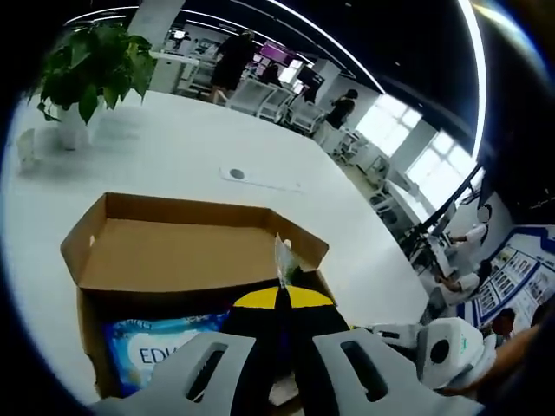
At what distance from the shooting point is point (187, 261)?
18.1 cm

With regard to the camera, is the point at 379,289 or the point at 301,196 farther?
the point at 301,196

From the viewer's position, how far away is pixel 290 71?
494.1 centimetres

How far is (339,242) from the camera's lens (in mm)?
485

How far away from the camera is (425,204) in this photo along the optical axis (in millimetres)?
3523

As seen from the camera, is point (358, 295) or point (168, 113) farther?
point (168, 113)

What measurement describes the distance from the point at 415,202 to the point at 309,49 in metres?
6.005

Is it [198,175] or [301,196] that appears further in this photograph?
[301,196]

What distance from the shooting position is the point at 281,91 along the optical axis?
83.92 inches

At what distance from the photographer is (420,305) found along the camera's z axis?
18.30 inches

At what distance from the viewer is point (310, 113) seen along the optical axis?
9.987 feet

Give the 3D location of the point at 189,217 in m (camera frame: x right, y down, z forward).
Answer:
(-0.150, 0.017, 0.264)

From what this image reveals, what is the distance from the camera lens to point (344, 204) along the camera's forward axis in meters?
0.681

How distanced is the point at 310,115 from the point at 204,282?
3.438m

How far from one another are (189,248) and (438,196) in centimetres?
499.4

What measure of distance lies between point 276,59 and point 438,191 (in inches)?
180.99

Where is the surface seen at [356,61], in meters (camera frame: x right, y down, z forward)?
(1.922, -3.828, 3.403)

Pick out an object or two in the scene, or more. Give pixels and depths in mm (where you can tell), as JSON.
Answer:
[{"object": "white pot", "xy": [71, 128]}, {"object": "shoe box", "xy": [165, 251], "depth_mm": 180}, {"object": "green leafy plant", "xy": [90, 66]}, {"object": "white table", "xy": [173, 146], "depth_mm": 403}]
